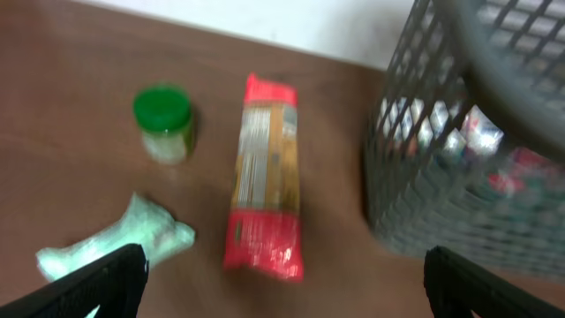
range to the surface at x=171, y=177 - 15.2 in
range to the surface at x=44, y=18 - 20.6 in
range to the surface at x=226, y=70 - 20.7 in
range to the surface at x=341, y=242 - 14.6 in
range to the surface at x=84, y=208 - 13.5 in
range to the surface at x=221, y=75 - 20.3 in
